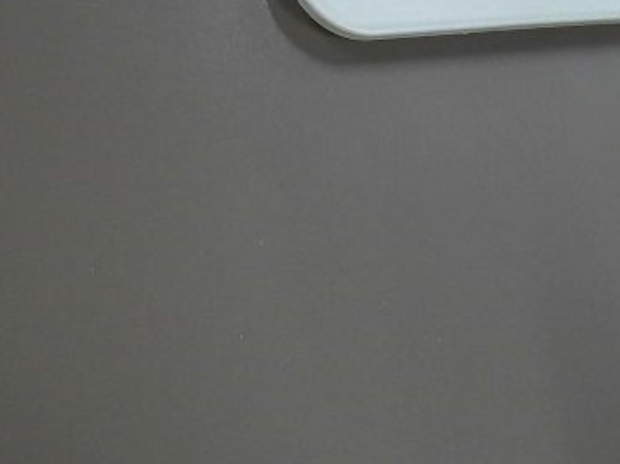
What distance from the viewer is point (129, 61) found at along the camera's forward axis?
322mm

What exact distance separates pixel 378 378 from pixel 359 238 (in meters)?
0.061

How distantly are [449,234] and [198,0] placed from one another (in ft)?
0.497

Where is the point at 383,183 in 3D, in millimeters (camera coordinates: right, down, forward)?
(33, -22, 358)

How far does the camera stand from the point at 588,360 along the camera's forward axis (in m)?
0.384

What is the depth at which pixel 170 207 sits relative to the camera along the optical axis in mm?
316

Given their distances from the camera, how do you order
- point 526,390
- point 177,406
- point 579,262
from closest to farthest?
point 177,406 < point 526,390 < point 579,262

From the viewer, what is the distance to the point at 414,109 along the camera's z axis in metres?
0.373

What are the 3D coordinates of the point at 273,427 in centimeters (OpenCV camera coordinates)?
(-1.4, 7.7, 31.5)

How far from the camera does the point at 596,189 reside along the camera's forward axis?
0.408 meters

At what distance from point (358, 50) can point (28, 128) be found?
15.2cm

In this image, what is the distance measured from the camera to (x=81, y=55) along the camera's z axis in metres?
0.314

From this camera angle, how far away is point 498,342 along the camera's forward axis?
366 mm

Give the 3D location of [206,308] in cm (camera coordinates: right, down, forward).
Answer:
(-4.1, 3.0, 31.4)

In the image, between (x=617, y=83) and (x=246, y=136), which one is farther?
(x=617, y=83)

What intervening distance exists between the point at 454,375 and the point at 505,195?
91mm

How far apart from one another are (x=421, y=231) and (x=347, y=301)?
0.050 metres

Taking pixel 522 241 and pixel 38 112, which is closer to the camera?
pixel 38 112

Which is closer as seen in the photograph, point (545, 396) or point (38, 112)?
point (38, 112)

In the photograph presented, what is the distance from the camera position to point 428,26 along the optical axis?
0.376 metres

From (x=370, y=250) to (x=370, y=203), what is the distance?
0.068 ft

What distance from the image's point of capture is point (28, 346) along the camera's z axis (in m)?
0.284

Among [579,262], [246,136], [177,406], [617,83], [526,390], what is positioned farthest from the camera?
[617,83]
